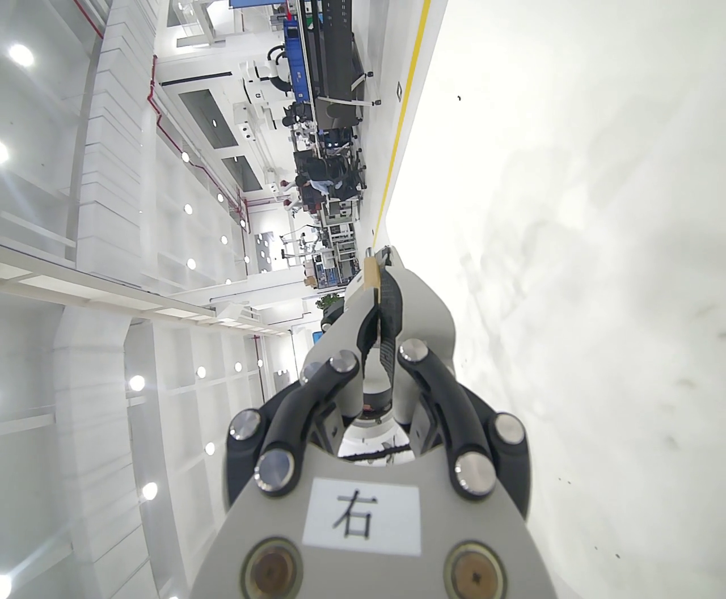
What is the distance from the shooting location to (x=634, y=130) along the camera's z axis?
125 mm

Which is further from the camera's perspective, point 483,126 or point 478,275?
point 478,275

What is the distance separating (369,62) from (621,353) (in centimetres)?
346.7

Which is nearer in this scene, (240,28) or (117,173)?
(117,173)

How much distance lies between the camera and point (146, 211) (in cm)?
381.3

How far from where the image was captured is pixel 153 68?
3.990 meters

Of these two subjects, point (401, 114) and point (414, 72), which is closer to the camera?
point (414, 72)

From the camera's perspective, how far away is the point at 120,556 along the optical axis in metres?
2.448

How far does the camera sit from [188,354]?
14.493 ft

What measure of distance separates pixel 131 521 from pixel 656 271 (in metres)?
4.553

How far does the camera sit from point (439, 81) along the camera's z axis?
28.4 cm

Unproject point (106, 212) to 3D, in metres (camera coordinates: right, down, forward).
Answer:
(-3.045, -0.878, 3.138)

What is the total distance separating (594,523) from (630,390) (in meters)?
0.146

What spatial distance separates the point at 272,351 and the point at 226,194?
367.6cm

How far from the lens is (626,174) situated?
13.4 centimetres

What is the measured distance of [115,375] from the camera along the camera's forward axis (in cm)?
300.4

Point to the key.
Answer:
(371, 274)

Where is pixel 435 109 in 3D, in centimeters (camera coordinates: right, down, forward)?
(8.7, -20.2, 30.9)
